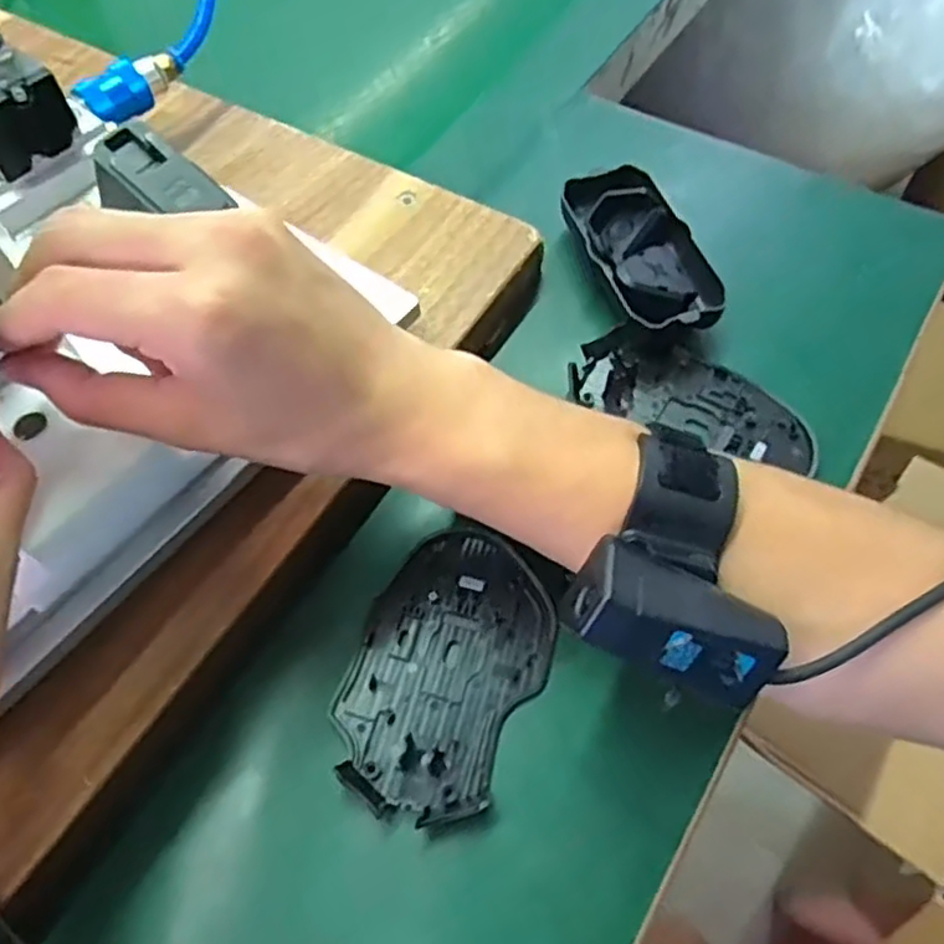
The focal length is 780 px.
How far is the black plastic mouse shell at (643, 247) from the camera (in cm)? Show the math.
Edge pixels: (594, 174), (697, 329)
Real span ≈ 9.6 cm
Span in pixels = √((697 − 594)² + (329 − 174)²) = 186 px
Distance from the camera = focal length × real span ÷ span in pixels = 780 × 9.6 ÷ 186 = 40.3 cm
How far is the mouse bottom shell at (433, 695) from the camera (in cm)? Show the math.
Edge pixels: (507, 540), (376, 817)
Real span ≈ 12.3 cm
Span in pixels = √((507 − 376)² + (817 − 540)²) = 306 px
Distance from the camera = focal length × real span ÷ span in pixels = 780 × 12.3 ÷ 306 = 31.4 cm
